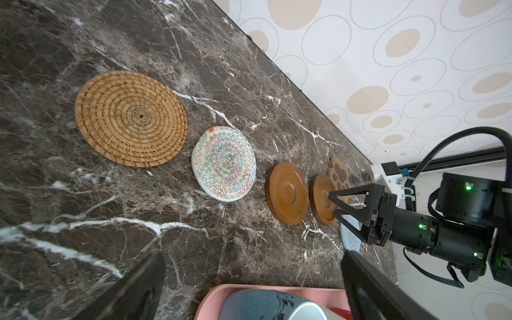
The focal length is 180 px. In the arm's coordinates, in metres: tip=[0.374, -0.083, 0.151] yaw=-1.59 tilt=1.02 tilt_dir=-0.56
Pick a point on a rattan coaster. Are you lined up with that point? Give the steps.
Rattan coaster: at (130, 118)
Spot straight below the gripper: (167, 248)
Gap right in the picture ≈ -0.059 m
Gap up in the picture ≈ 0.125 m
Picture right, in the arm's axes = (cos(yaw), sin(yaw)) = (cos(-1.59), sin(-1.59)) = (-0.019, -1.000)
Picture up, in the arm's axes = (-sin(yaw), cos(yaw)) = (1.000, -0.019)
Move = gap right × picture right + gap up × picture up = -0.059 × (-0.019, -1.000) + 0.125 × (1.000, -0.019) = (0.126, 0.057) m
New position = tip + move = (0.374, -0.083) + (0.126, 0.057) = (0.500, -0.026) m
Length of the move = √(0.126² + 0.057²) = 0.138 m
Lined up (within 0.02 m)? 0.138 ≥ 0.02, so no
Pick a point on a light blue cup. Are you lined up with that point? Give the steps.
Light blue cup: at (253, 303)
Spot straight below the gripper: (167, 248)
Gap right in the picture ≈ 0.070 m
Gap up in the picture ≈ -0.049 m
Picture right, in the arm's axes = (cos(yaw), sin(yaw)) = (cos(-1.59), sin(-1.59)) = (-0.019, -1.000)
Picture up, in the arm's axes = (-sin(yaw), cos(yaw)) = (1.000, -0.019)
Move = gap right × picture right + gap up × picture up = 0.070 × (-0.019, -1.000) + (-0.049) × (1.000, -0.019) = (-0.050, -0.069) m
New position = tip + move = (0.374, -0.083) + (-0.050, -0.069) = (0.324, -0.152) m
Length of the move = √((-0.050)² + (-0.069)²) = 0.085 m
Lined up (within 0.02 m)? 0.085 ≥ 0.02, so no
